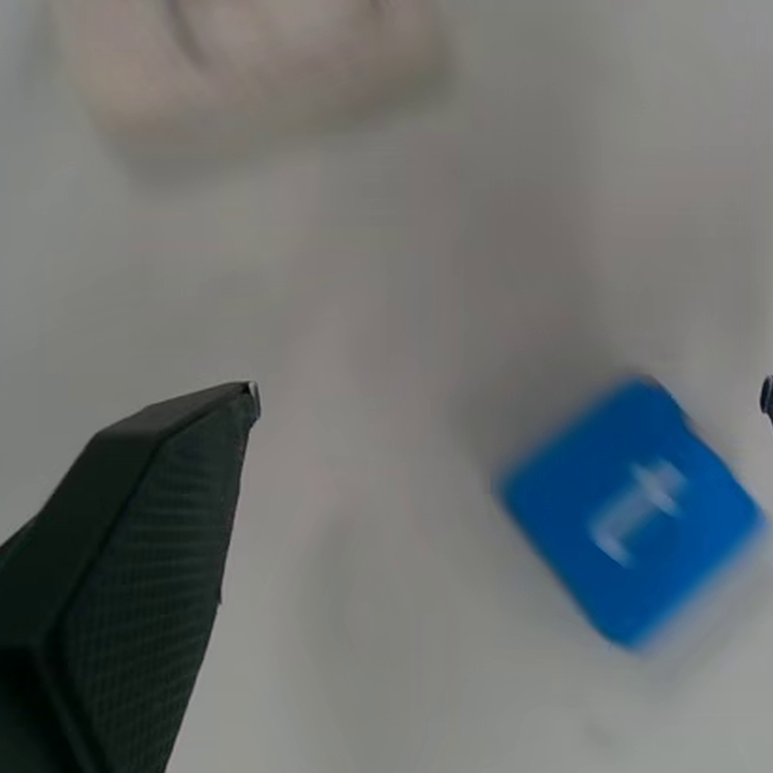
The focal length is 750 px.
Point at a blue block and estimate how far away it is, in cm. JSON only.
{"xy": [626, 502], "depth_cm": 11.5}
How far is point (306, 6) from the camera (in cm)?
13.6
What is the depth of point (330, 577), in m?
0.112
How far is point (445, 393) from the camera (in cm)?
12.9
